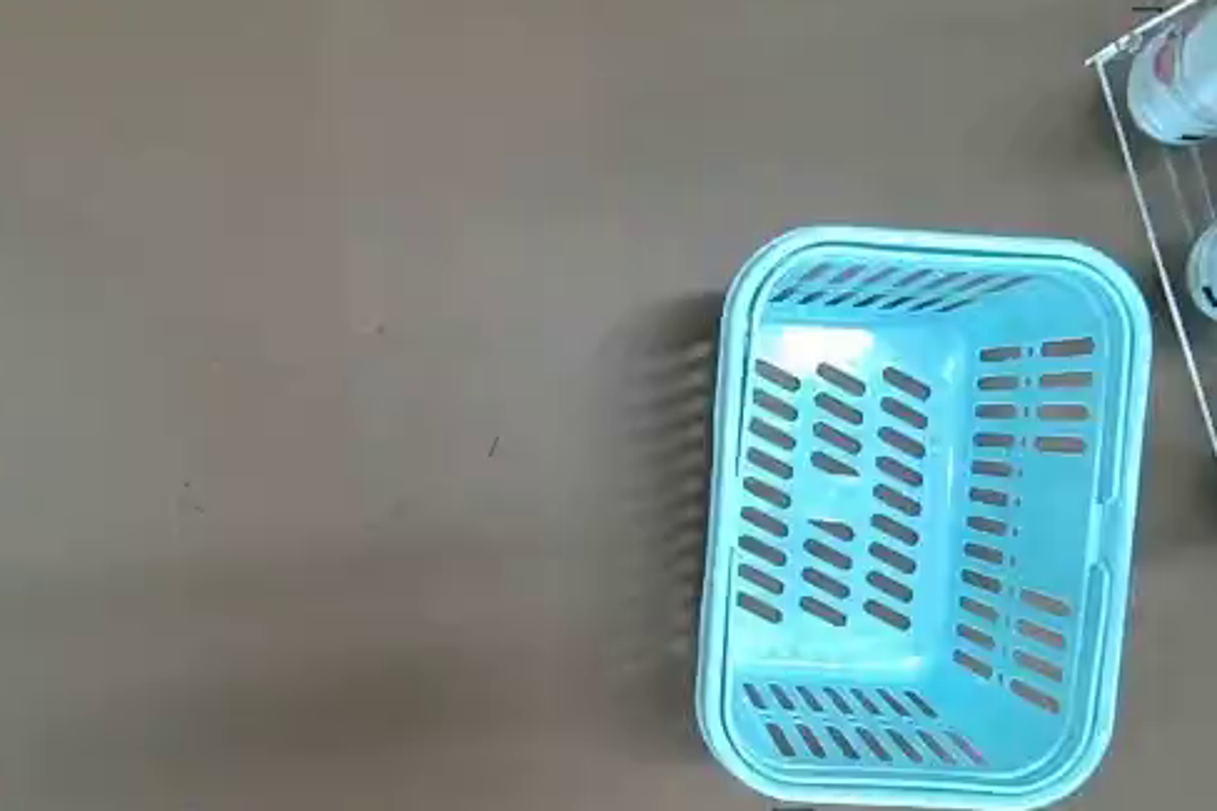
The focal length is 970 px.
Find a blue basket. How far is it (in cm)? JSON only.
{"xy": [921, 525], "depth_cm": 60.3}
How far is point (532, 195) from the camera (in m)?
0.590
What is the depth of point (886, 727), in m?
0.538
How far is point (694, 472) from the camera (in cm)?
60.3
